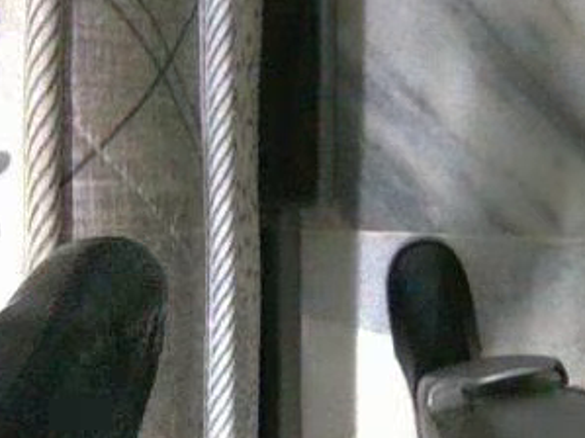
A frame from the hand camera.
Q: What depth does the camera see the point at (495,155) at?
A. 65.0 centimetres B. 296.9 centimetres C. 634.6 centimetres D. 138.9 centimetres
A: A.
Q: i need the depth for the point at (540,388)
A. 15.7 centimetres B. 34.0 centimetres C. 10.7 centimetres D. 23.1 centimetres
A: B.
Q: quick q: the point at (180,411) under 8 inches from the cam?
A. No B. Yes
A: A.
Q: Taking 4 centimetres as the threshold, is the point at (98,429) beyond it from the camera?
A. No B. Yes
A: B.
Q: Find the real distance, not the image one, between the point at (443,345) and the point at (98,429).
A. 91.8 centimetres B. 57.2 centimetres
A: B.
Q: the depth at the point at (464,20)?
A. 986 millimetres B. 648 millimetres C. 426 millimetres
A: B.
